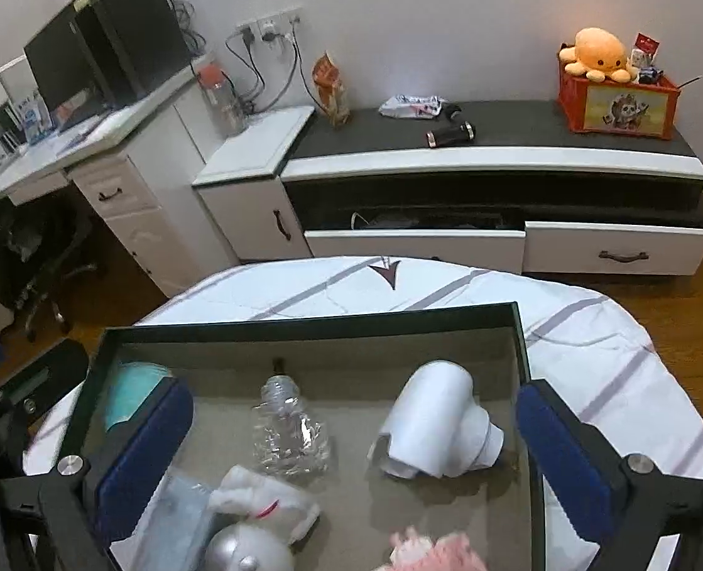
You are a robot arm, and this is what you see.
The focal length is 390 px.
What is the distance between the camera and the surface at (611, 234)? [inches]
Maybe 32.8 in.
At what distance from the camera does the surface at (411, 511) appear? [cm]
Depth: 17.9 cm.
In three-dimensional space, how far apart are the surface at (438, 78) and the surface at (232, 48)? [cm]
That's roughly 69.1 cm.
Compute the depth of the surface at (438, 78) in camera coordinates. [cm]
Its depth is about 105.5 cm.
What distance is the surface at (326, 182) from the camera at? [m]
Approximately 1.011 m.
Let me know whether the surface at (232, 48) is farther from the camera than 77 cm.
Yes.
